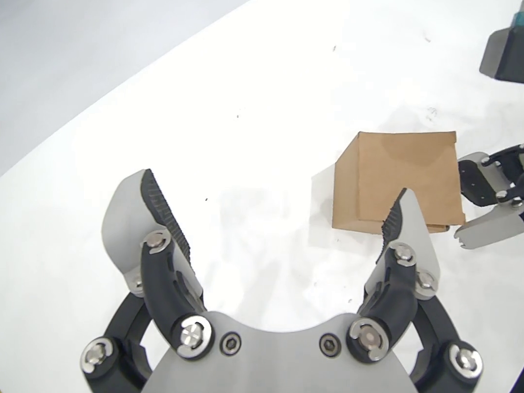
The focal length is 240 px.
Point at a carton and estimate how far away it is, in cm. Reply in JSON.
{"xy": [394, 182], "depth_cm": 20.0}
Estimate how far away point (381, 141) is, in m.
0.212
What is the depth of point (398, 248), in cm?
8.8
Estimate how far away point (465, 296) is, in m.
0.254
